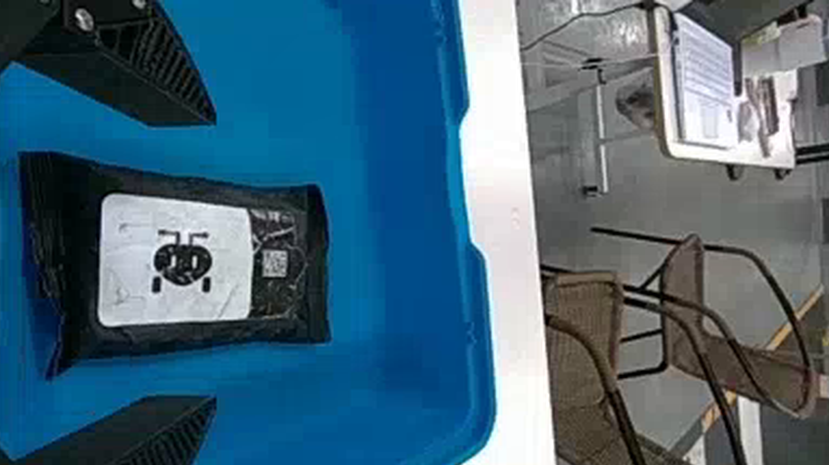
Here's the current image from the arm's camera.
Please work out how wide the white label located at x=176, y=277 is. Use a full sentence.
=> From the image, the width of the white label located at x=176, y=277 is estimated at 2.6 in.
